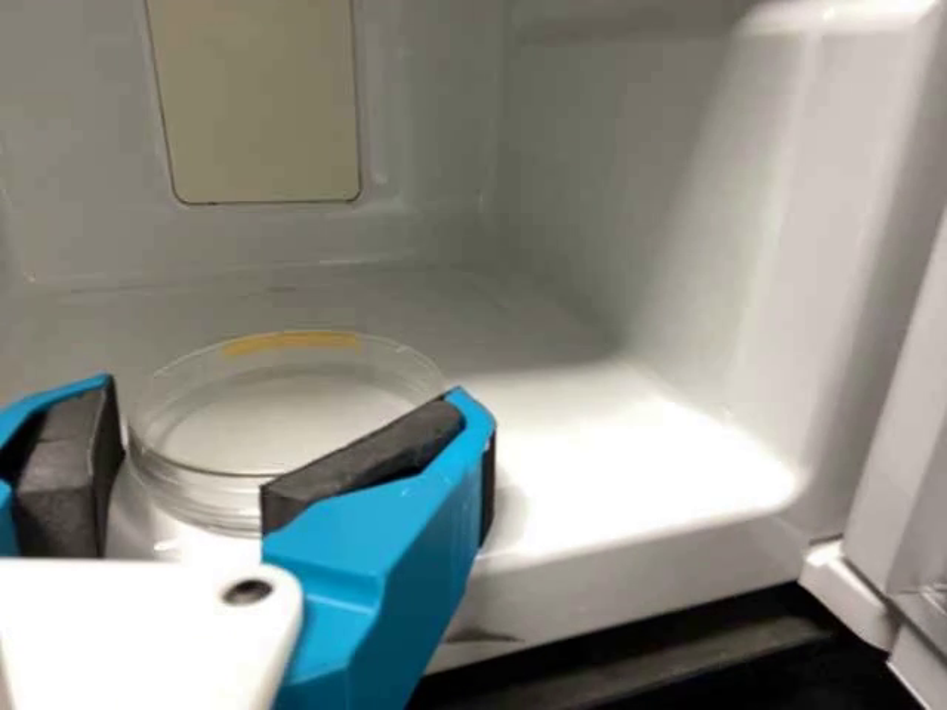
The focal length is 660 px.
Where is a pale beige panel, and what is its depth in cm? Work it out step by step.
Location: (261, 96)
Opposite edges: (159, 104), (355, 96)
Size in the image = sqrt((355 - 159)^2 + (104 - 96)^2) = 196 px
Real size: about 10.7 cm
Depth = focal length * real size / size in the image = 660 * 10.7 / 196 = 36.0 cm
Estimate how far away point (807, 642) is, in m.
0.215
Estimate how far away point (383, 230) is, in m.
0.431
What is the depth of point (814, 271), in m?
0.188
